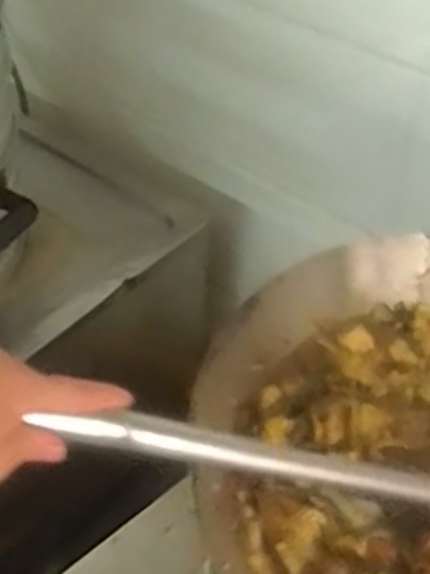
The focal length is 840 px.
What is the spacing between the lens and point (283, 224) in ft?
4.620

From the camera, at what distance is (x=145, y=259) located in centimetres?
133.3

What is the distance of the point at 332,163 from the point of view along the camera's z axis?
135.7 centimetres

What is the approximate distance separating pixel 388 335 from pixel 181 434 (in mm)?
330

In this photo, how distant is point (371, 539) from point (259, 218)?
85.0 centimetres

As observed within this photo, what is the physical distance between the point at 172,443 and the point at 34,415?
0.103 metres

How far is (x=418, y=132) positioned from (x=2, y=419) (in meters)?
0.929

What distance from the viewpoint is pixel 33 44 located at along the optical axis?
1606 millimetres

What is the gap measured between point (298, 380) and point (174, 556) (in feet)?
0.664

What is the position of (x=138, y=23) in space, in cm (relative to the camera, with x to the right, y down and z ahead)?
(-13.7, -47.1, 146.8)

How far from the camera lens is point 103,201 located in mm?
1453

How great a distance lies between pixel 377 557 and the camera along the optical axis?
632 millimetres

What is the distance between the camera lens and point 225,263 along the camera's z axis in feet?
4.787

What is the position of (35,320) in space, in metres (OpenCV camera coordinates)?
(-0.257, 0.046, 1.205)

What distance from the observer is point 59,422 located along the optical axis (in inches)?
19.52

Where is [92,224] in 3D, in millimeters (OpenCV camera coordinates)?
(-208, -107, 1409)

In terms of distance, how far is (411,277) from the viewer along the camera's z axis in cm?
84.2
